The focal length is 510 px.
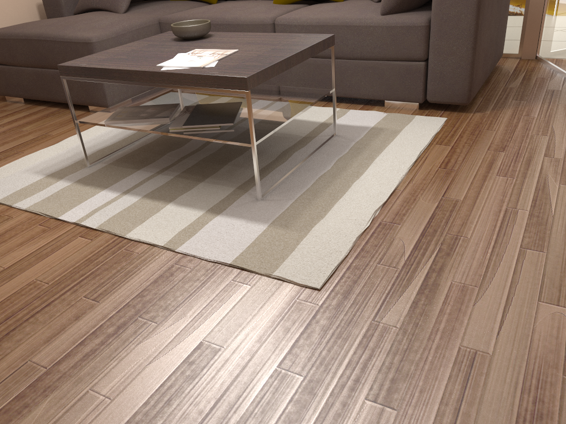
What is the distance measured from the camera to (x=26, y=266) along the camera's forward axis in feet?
6.44

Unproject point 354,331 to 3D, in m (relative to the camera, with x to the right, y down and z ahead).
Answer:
(0.21, 0.35, 1.52)

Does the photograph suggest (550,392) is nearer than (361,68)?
Yes

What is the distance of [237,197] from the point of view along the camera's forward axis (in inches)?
91.2

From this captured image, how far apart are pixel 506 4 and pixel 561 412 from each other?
10.5 feet

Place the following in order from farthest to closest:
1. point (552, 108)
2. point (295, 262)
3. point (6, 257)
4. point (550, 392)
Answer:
point (552, 108)
point (6, 257)
point (295, 262)
point (550, 392)

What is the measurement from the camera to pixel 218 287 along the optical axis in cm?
176

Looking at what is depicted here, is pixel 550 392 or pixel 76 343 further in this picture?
pixel 76 343

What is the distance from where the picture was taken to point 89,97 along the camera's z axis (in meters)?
3.62

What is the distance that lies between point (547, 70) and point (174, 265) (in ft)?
10.6

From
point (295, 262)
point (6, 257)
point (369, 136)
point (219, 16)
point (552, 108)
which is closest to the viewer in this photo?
point (295, 262)

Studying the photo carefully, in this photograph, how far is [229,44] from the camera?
2617 millimetres

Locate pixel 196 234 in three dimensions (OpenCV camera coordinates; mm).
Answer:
(-351, 92, 2064)

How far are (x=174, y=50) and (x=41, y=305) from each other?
1437 millimetres

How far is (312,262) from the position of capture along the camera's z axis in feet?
5.98

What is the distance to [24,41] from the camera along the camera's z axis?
367 cm

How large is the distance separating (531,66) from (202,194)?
2.89 metres

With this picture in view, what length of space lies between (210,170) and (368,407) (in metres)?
1.61

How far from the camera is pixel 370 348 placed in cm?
145

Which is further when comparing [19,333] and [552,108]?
[552,108]

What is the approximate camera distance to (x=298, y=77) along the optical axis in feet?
11.4

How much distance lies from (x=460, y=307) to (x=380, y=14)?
7.04ft

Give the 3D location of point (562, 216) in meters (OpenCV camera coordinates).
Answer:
(1.08, 0.02, 1.99)
